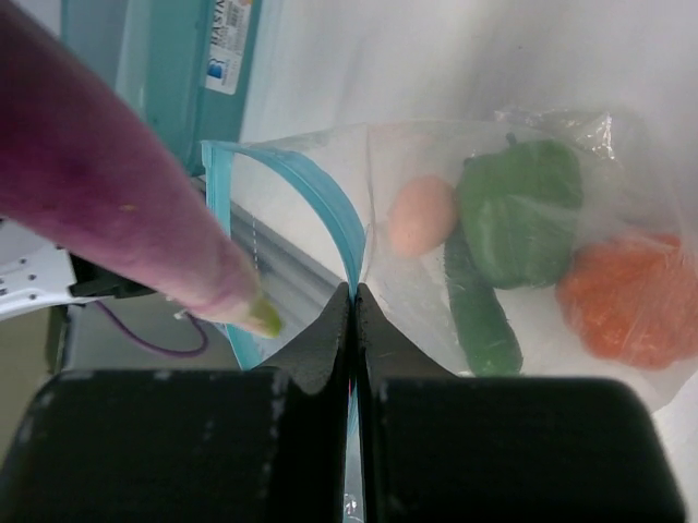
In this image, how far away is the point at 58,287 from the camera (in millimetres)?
391

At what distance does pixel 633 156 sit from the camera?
0.28 m

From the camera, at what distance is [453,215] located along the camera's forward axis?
35.3cm

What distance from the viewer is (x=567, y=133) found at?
29.5 centimetres

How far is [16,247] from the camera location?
388 millimetres

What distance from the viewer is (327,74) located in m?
0.39

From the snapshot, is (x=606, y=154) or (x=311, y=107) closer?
(x=606, y=154)

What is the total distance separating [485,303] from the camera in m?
0.35

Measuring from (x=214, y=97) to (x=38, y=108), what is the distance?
1.022 feet

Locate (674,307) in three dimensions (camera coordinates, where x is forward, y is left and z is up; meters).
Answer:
(0.266, -0.202, -0.028)

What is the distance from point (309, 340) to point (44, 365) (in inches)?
34.21

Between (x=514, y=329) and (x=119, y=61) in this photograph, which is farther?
(x=119, y=61)

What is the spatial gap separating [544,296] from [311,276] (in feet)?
0.72

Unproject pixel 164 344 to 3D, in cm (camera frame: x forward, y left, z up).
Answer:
(59.3, 26.5, -11.3)

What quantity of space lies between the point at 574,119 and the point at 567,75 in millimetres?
30

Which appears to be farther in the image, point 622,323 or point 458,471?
point 622,323

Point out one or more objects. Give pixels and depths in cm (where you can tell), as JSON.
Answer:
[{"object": "slim green pod", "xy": [480, 321]}, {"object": "orange fruit", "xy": [628, 294], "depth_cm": 28.0}, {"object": "green pepper", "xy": [518, 207], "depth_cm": 32.1}, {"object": "blue zipper", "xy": [327, 201]}]

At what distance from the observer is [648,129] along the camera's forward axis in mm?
270
